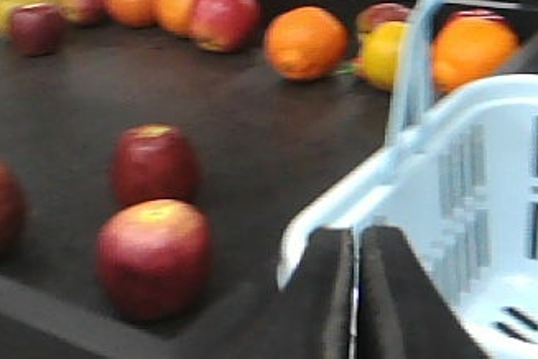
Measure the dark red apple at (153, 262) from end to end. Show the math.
Real size ~ 8.0 cm
Edges: (153, 201), (153, 320)
Size in the image = 320 - 201 = 119 px
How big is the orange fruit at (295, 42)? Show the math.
Real size ~ 10.2 cm
Edges: (264, 42), (347, 42)
Size in the image = 347 - 264 = 83 px
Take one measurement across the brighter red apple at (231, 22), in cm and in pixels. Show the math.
Real size ~ 9.2 cm
Edges: (192, 3), (254, 34)
Size in the image = sqrt((254 - 192)**2 + (34 - 3)**2) = 69 px
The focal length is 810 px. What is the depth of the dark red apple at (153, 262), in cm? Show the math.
Distance from the camera = focal length * real size / size in the image = 810 * 8.0 / 119 = 54.5 cm
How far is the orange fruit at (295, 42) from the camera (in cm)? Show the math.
Distance from the camera = focal length * real size / size in the image = 810 * 10.2 / 83 = 99.5 cm
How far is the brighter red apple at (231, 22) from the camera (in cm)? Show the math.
Distance from the camera = focal length * real size / size in the image = 810 * 9.2 / 69 = 108.0 cm
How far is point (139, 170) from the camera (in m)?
0.658
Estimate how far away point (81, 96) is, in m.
0.994
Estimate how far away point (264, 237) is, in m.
0.664
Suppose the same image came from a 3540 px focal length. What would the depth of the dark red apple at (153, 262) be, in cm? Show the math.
Distance from the camera = focal length * real size / size in the image = 3540 * 8.0 / 119 = 238.0 cm
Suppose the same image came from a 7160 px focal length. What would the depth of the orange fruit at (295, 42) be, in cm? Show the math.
Distance from the camera = focal length * real size / size in the image = 7160 * 10.2 / 83 = 879.9 cm
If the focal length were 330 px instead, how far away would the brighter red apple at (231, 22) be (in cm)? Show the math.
Distance from the camera = focal length * real size / size in the image = 330 * 9.2 / 69 = 44.0 cm
